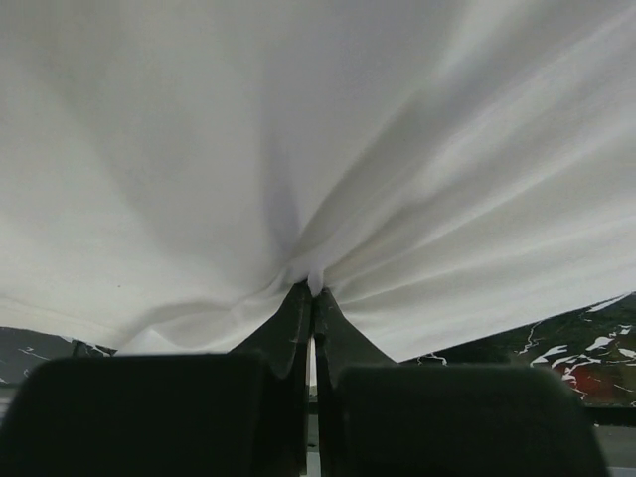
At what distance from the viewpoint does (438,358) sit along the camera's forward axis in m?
0.20

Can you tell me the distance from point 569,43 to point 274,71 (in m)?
0.06

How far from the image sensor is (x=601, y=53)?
0.261 feet

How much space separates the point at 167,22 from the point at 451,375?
8.3 cm

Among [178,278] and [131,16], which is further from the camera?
[178,278]

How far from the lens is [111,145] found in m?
0.10

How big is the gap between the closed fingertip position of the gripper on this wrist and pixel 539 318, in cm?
9.4

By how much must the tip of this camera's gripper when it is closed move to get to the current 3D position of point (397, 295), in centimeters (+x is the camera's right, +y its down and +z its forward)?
(3.3, 0.2, 0.2)

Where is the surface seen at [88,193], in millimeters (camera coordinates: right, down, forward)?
(-71, -15, 118)

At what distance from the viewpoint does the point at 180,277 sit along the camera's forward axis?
0.497 feet

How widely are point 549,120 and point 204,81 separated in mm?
82

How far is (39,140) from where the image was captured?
103 millimetres

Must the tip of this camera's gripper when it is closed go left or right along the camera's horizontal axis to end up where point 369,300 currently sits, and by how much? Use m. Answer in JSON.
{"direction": "right", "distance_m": 0.021}

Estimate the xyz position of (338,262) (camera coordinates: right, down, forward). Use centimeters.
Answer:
(0.6, 0.7, 13.2)

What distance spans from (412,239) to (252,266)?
58 millimetres

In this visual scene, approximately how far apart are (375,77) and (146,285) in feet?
0.40

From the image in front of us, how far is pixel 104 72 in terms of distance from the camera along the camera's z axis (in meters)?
0.09

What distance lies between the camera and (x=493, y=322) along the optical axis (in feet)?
0.54

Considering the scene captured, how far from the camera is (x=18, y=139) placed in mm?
103

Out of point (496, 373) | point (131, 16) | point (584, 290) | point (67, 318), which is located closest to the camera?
point (496, 373)

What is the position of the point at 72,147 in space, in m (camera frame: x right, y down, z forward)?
(-0.068, -0.026, 0.105)

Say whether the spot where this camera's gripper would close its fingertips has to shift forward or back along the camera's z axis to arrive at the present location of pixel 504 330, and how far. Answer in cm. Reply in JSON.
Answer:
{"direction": "forward", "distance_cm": 1.9}

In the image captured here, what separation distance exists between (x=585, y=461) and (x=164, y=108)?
0.10 meters

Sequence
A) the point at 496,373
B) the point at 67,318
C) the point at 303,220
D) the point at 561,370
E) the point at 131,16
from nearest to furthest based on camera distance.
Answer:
the point at 496,373
the point at 131,16
the point at 303,220
the point at 67,318
the point at 561,370

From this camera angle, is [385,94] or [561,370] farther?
[561,370]

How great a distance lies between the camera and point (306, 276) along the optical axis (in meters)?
0.14

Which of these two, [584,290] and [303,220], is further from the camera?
[584,290]
